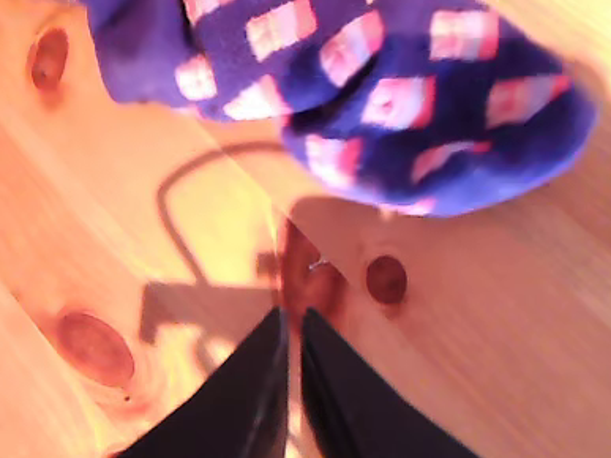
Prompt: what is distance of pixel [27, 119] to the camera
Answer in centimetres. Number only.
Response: 26.8

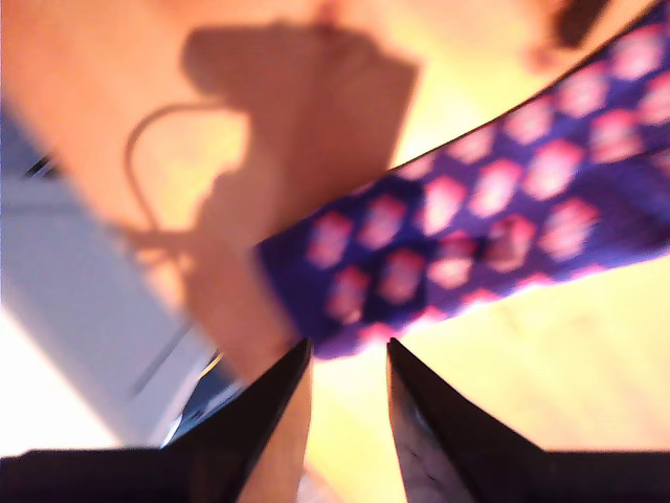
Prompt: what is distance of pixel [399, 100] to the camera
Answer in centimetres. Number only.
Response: 23.5

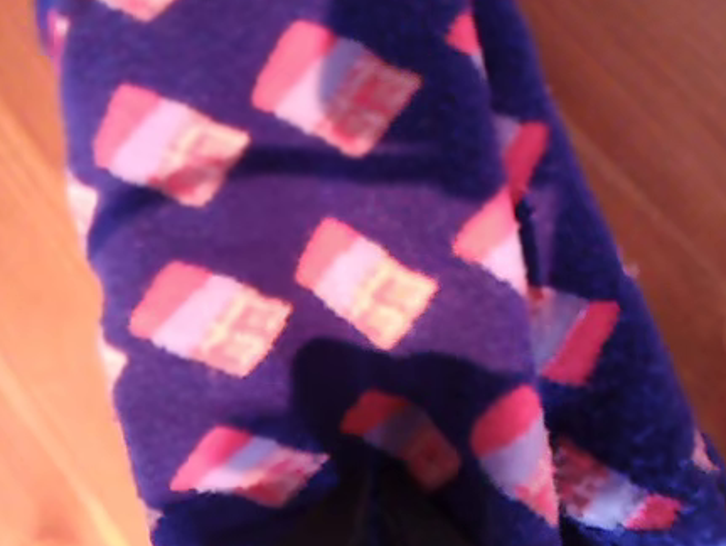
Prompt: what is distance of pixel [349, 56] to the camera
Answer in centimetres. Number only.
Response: 11.3

